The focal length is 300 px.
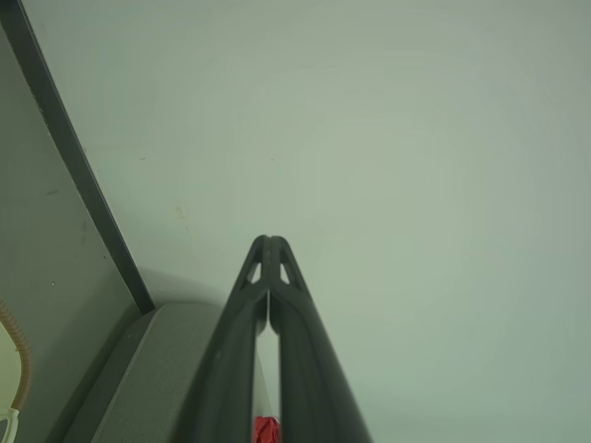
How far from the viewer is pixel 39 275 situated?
487 mm

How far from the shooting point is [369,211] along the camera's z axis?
2.031 ft

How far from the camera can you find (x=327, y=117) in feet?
1.718

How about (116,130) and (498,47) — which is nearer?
(498,47)

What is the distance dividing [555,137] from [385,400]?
89.2 centimetres

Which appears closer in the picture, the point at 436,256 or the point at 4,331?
the point at 4,331

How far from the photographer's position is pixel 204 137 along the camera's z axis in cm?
54.0

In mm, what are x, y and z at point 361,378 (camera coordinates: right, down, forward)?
(211, 498, 927)

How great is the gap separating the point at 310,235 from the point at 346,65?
1.082ft

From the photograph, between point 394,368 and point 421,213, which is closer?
point 421,213

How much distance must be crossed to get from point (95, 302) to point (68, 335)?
9.4cm

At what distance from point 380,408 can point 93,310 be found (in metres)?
0.973

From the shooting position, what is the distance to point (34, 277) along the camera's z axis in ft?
1.566

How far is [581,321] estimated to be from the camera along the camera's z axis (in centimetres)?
74.5

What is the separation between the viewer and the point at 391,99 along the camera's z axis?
50.8 centimetres

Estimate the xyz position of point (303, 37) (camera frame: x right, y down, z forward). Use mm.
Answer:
(12, -281, 461)

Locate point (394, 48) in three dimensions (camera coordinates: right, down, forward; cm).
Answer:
(15.1, -26.3, 47.0)

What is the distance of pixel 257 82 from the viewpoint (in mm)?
494

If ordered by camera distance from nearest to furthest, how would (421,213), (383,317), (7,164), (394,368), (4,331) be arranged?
(4,331)
(7,164)
(421,213)
(383,317)
(394,368)

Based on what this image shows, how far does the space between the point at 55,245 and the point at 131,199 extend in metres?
0.170

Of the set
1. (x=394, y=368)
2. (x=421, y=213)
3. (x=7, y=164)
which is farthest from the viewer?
(x=394, y=368)

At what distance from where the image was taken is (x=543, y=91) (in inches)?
19.28

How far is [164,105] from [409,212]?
0.507m
